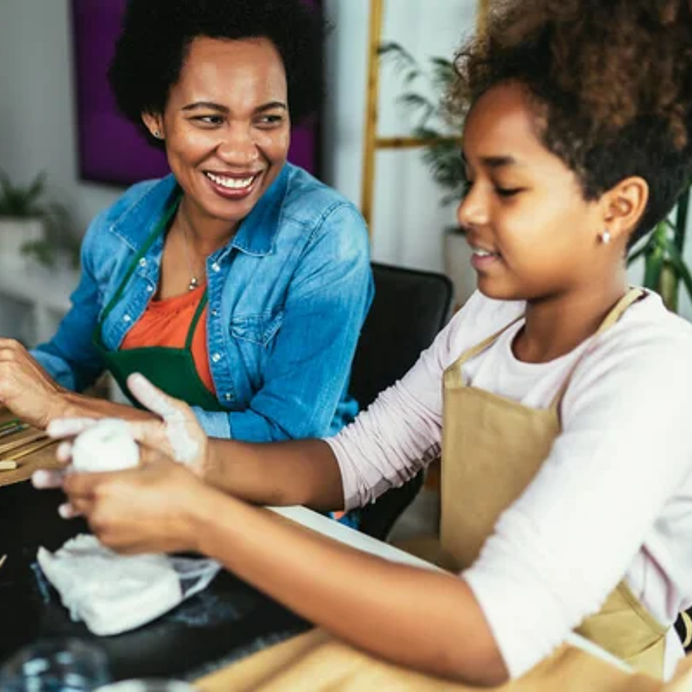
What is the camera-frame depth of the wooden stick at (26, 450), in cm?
138.0
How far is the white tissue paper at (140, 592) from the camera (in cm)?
93.9
